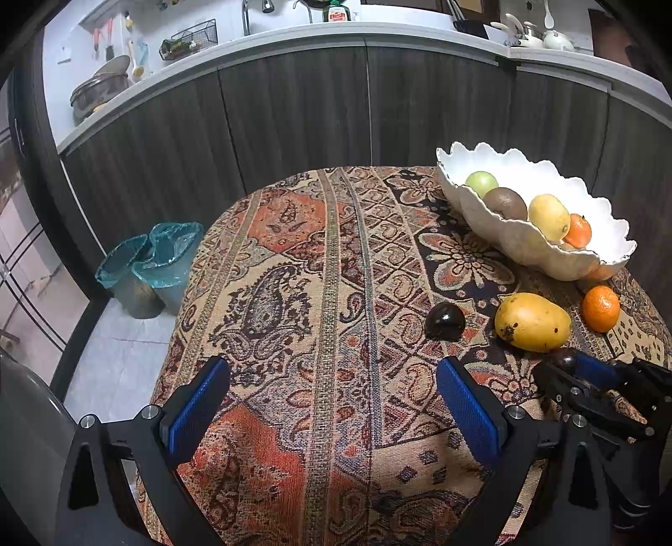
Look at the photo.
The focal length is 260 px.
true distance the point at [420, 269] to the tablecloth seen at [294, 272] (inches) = 4.4
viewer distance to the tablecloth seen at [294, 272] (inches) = 8.8
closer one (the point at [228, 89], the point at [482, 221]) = point at [482, 221]
